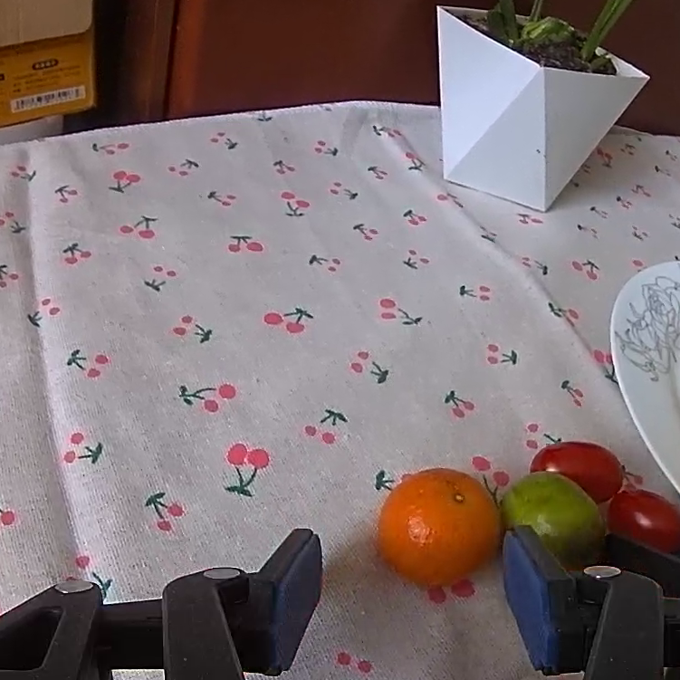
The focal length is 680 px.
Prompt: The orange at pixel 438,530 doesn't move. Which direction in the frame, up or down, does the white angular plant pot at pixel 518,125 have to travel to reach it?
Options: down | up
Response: down

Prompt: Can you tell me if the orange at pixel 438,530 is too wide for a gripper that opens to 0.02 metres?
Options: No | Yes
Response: Yes

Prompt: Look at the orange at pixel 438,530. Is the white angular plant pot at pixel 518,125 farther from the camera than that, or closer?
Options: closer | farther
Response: farther

